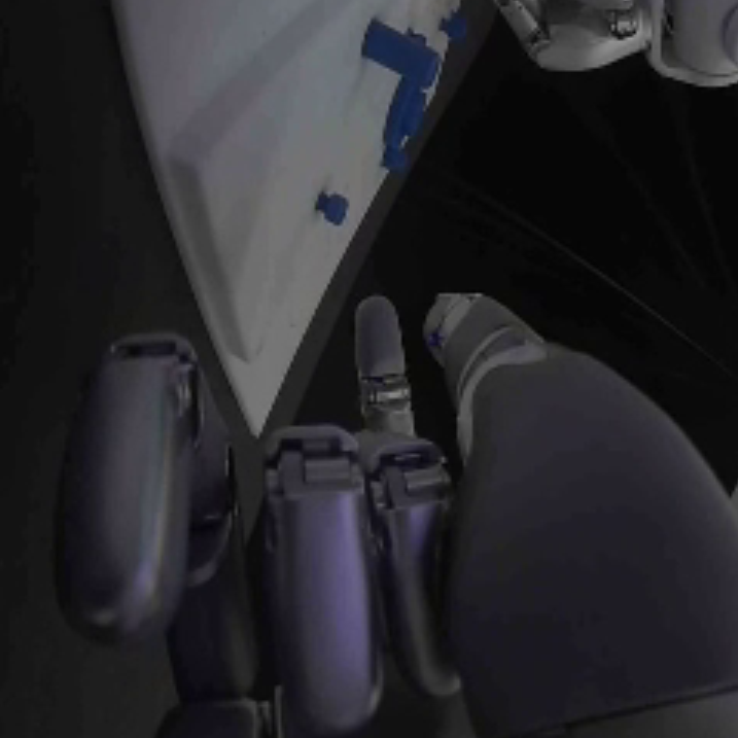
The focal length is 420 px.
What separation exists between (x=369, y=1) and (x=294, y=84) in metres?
0.056

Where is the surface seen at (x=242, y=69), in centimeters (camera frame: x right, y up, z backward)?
(-4.6, 7.9, -12.7)

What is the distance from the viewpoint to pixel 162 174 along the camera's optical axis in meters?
0.117

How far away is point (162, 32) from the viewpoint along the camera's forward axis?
3.60 inches

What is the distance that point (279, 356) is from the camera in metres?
0.284

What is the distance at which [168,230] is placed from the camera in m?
0.141

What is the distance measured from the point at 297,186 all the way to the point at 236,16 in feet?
0.236

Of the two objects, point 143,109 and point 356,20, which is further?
point 356,20

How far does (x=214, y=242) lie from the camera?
0.435 ft

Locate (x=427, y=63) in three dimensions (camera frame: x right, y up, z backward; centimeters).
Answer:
(2.1, 11.1, -17.0)

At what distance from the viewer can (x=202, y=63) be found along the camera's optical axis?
11.0cm

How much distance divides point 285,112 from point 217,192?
0.128 feet

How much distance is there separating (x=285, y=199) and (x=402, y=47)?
0.248 feet

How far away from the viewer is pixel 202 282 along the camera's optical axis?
15.4cm

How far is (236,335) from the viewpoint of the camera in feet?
0.584

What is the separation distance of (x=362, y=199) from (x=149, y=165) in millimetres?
234

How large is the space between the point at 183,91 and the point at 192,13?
1.8cm

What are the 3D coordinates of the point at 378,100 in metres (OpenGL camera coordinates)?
(0.000, 0.136, -0.248)

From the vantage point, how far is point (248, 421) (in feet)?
0.888
